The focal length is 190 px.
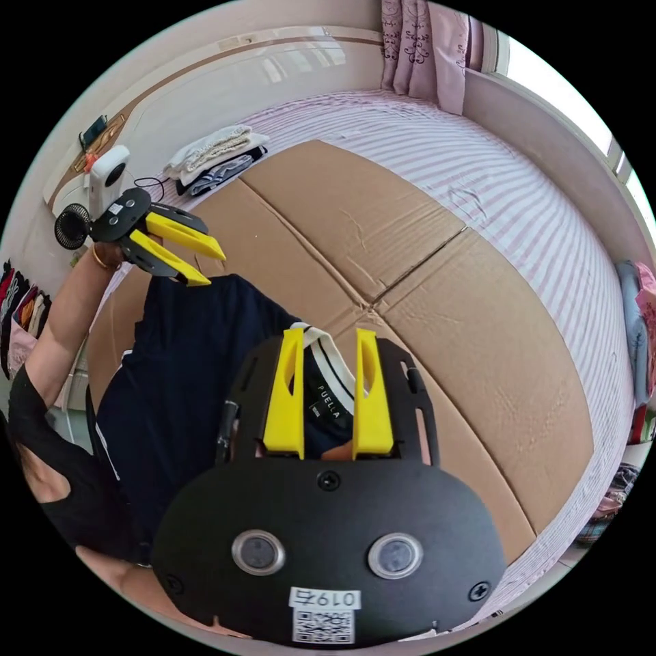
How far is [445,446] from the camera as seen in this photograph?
0.210m

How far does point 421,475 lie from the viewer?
0.044 metres

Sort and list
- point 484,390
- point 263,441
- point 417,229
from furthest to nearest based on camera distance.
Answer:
point 417,229, point 484,390, point 263,441

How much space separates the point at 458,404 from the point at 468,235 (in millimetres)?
317

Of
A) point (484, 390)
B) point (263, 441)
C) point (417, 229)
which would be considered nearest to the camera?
point (263, 441)

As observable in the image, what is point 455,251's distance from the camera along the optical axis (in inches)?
11.17

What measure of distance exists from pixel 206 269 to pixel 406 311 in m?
0.385

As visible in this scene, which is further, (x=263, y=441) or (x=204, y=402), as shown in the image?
(x=204, y=402)

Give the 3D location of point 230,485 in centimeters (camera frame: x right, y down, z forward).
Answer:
(-2.8, 4.4, 4.1)

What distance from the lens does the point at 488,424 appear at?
20.6 centimetres

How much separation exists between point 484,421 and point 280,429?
30.2 cm

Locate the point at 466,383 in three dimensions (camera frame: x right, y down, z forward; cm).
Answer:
(19.9, 6.9, 22.8)

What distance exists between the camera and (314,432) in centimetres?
23.0

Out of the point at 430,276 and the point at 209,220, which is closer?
the point at 430,276

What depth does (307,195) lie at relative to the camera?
0.358 m

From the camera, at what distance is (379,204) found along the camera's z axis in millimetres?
328

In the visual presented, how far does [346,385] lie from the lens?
24.3 centimetres

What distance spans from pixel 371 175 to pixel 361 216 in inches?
6.34

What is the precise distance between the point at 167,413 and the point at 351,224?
47.6cm

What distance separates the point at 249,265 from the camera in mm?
324

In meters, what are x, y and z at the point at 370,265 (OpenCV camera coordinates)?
(0.070, -0.111, 0.293)

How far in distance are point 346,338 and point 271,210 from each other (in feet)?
1.069

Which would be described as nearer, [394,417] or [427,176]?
[394,417]
